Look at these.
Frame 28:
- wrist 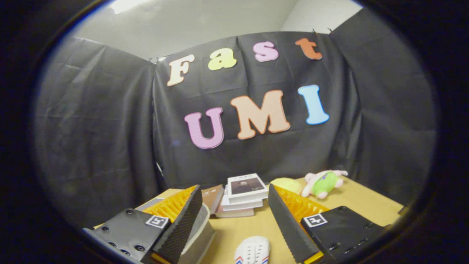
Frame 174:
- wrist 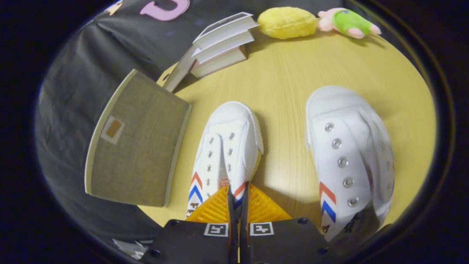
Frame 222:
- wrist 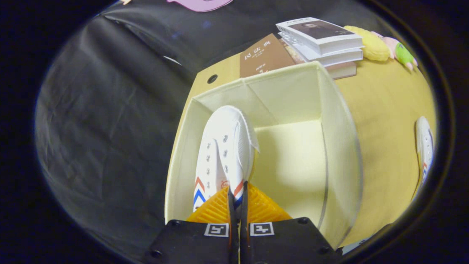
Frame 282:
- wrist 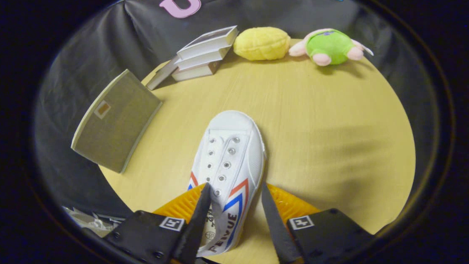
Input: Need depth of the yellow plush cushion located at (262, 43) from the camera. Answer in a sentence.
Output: The scene depth at the yellow plush cushion located at (262, 43) is 27.4 cm.
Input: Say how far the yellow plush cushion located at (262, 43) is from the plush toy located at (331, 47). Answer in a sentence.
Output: distance from the yellow plush cushion located at (262, 43) to the plush toy located at (331, 47) is roughly 17.3 cm
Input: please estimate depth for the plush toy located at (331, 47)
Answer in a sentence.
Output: The plush toy located at (331, 47) has a depth from the camera of 18.5 cm.
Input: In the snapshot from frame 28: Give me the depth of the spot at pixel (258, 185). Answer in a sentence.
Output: The camera is separated from the spot at pixel (258, 185) by 56.0 cm.
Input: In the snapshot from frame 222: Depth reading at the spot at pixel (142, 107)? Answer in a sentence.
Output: The z-distance from the camera to the spot at pixel (142, 107) is 59.6 cm.
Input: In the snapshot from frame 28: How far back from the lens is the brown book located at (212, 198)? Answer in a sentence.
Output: The brown book located at (212, 198) sits 55.4 cm from the camera.
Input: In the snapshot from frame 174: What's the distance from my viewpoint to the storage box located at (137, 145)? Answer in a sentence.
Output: Looking through the camera, the storage box located at (137, 145) is about 20.0 cm away.
